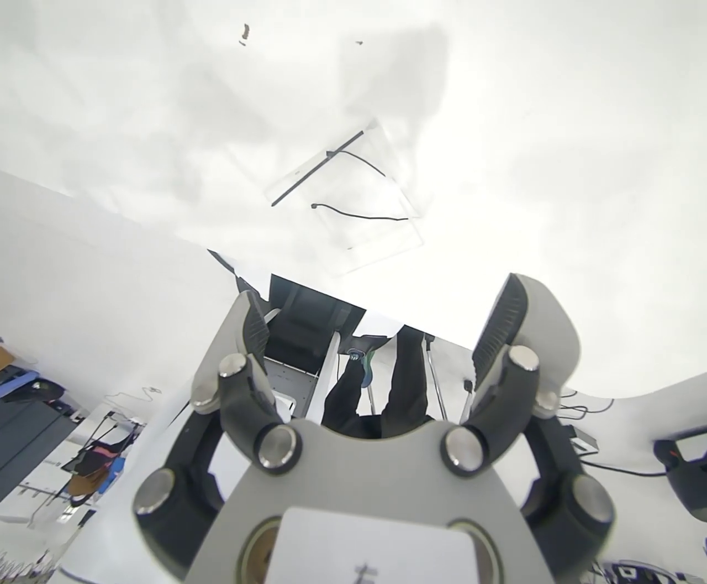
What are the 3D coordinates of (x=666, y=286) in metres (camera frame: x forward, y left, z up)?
(0.219, -0.260, -0.012)

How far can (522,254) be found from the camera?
227 mm

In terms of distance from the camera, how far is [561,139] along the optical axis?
0.167 meters

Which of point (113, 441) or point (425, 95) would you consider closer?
point (425, 95)

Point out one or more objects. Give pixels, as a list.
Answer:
- clear sheet (381,246)

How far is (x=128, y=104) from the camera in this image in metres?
0.205

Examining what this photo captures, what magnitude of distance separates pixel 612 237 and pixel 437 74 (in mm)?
189

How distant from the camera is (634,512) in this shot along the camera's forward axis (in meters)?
2.057

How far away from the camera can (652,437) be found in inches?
58.87

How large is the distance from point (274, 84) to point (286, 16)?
0.125 feet

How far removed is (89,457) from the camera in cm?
275.4

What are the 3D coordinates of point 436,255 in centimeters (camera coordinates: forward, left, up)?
(24.6, -6.1, 1.7)

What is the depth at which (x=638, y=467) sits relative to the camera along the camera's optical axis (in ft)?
5.634

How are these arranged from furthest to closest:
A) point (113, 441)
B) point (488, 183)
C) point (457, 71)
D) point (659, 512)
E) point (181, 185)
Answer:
1. point (113, 441)
2. point (659, 512)
3. point (181, 185)
4. point (488, 183)
5. point (457, 71)

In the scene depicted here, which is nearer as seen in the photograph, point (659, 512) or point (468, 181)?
point (468, 181)

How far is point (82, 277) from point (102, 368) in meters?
1.540

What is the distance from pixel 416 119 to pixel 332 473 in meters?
0.200

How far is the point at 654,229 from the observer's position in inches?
7.54
